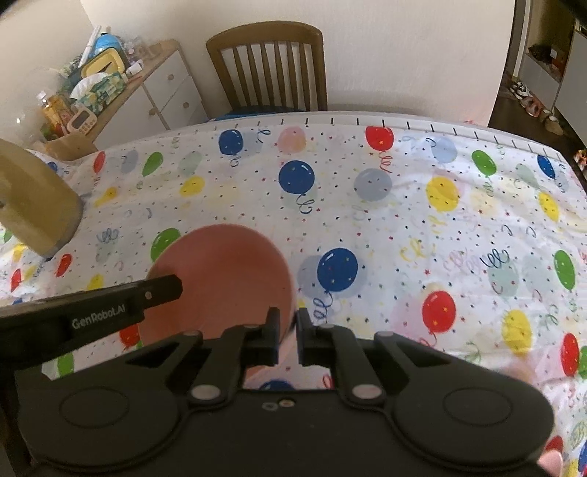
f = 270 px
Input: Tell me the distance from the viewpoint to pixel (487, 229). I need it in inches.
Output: Approx. 9.8in
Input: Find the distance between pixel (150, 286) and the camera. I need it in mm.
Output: Approx. 143mm
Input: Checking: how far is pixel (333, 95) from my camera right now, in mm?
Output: Approx. 968mm
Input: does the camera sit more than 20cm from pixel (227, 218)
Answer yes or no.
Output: Yes
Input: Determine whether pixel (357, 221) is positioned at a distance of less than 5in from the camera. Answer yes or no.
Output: No
